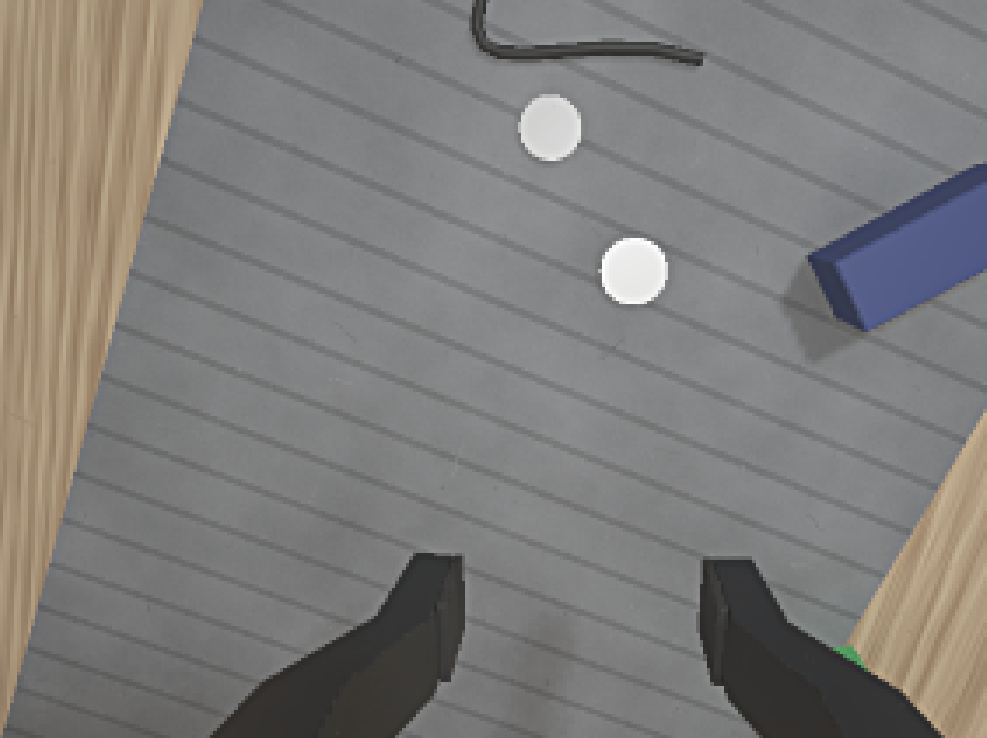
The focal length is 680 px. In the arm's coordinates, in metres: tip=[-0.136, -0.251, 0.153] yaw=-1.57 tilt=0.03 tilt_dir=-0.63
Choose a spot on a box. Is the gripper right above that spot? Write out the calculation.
Box: pixel (932, 243)
Spot straight below the gripper: (580, 445)
Gap right in the picture ~ 0.109 m
Gap up in the picture ~ 0.078 m
Picture right, in the arm's axes = (cos(yaw), sin(yaw)) = (cos(-1.57), sin(-1.57)) = (0.001, -1.000)
Picture up, in the arm's axes = (-sin(yaw), cos(yaw)) = (1.000, 0.001)
Move = gap right * picture right + gap up * picture up = 0.109 * (0.001, -1.000) + 0.078 * (1.000, 0.001) = (0.078, -0.109) m
Goal = tip + move = (-0.136, -0.251) + (0.078, -0.109) = (-0.058, -0.360) m
Distance to move = sqrt(0.078**2 + (-0.109)**2) = 0.134 m
Lined up (within 0.02 m)? 0.134 >= 0.02, so no
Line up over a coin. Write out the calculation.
Coin: pixel (635, 271)
Spot straight below the gripper: (580, 445)
Gap right in the picture ~ 0.019 m
Gap up in the picture ~ 0.066 m
Picture right, in the arm's axes = (cos(yaw), sin(yaw)) = (cos(-1.57), sin(-1.57)) = (0.001, -1.000)
Picture up, in the arm's axes = (-sin(yaw), cos(yaw)) = (1.000, 0.001)
Move = gap right * picture right + gap up * picture up = 0.019 * (0.001, -1.000) + 0.066 * (1.000, 0.001) = (0.066, -0.019) m
Goal = tip + move = (-0.136, -0.251) + (0.066, -0.019) = (-0.070, -0.270) m
Distance to move = sqrt(0.066**2 + (-0.019)**2) = 0.069 m
Lined up before moving (within 0.02 m)? 0.069 >= 0.02, so no
